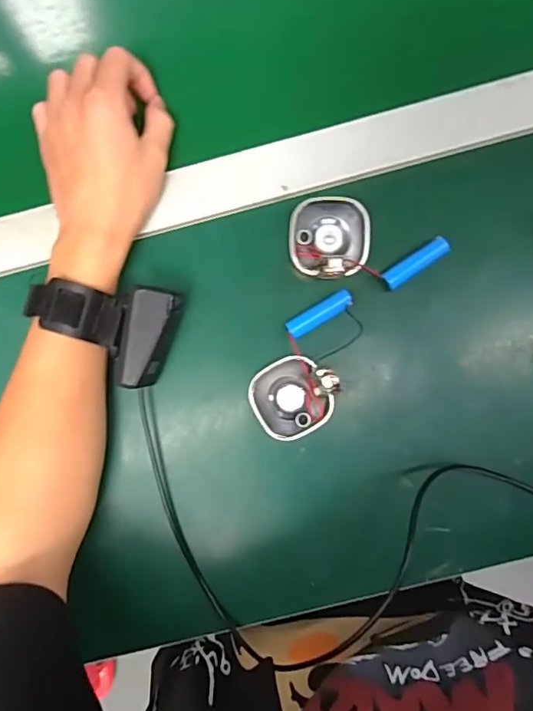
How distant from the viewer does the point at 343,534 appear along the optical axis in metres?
0.375

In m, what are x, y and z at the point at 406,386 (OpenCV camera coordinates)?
(0.103, 0.024, 0.389)

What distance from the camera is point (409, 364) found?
389 millimetres

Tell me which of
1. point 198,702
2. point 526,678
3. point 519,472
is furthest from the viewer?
point 519,472

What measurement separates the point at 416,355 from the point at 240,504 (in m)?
0.169

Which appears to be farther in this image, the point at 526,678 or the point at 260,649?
the point at 260,649

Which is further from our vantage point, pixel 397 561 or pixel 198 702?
pixel 397 561

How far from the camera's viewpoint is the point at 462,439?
0.384 meters

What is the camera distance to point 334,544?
0.375 m

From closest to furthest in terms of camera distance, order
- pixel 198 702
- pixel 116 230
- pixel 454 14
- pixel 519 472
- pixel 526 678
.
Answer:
pixel 526 678
pixel 198 702
pixel 116 230
pixel 519 472
pixel 454 14

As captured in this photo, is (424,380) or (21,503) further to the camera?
(424,380)

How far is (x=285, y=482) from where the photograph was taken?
0.380m

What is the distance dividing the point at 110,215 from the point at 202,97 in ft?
1.233

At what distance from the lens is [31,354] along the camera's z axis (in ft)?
1.106

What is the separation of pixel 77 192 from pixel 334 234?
0.178m

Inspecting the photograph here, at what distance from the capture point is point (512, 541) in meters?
0.379

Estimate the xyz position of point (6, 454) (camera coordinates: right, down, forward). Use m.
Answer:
(-0.165, 0.063, 0.321)

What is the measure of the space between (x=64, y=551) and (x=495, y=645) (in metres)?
0.264

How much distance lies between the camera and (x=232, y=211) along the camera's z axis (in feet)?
1.270

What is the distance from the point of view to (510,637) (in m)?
0.295

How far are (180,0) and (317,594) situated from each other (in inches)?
24.54

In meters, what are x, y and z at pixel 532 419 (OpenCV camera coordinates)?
(0.193, 0.047, 0.385)

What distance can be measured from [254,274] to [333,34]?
39.3 cm
